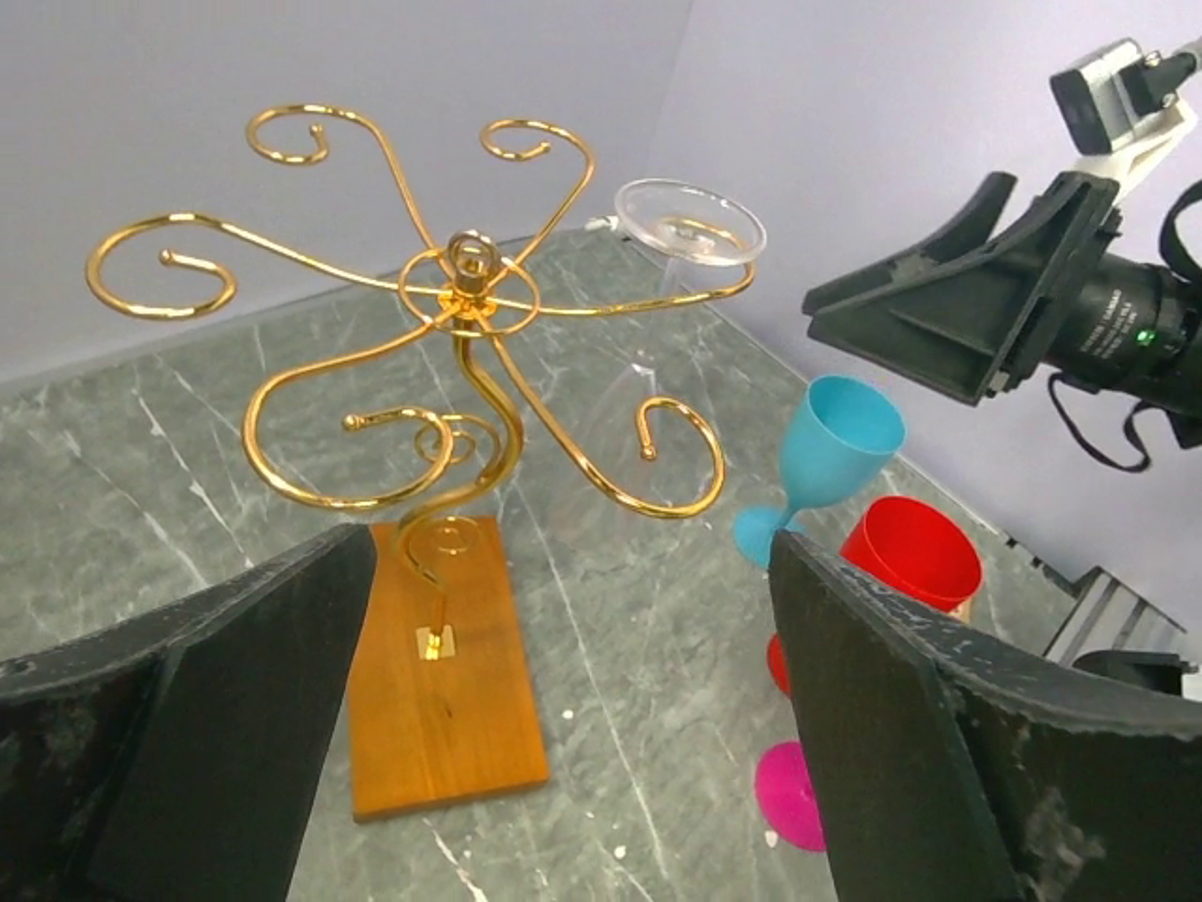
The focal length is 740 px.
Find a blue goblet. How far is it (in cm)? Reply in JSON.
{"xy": [836, 465], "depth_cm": 54.7}
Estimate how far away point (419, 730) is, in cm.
46.9
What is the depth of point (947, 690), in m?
0.080
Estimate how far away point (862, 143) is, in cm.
75.5
